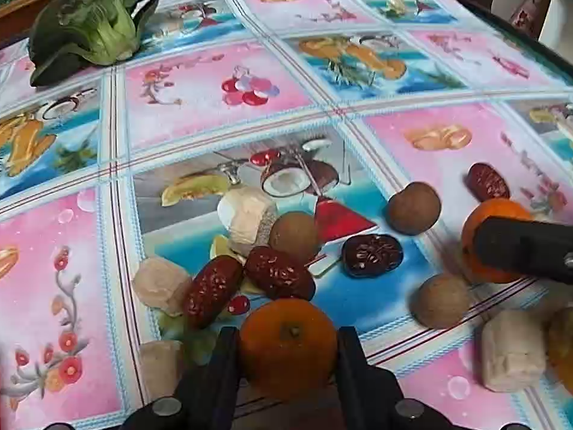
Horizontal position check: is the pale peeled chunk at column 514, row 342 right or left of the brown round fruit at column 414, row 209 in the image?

right

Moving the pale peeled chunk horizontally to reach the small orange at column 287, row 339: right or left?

left

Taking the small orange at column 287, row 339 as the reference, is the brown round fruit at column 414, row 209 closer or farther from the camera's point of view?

farther

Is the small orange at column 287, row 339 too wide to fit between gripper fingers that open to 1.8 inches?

no

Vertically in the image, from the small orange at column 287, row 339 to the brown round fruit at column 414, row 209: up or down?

up

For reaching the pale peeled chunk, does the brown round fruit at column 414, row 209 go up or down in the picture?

down

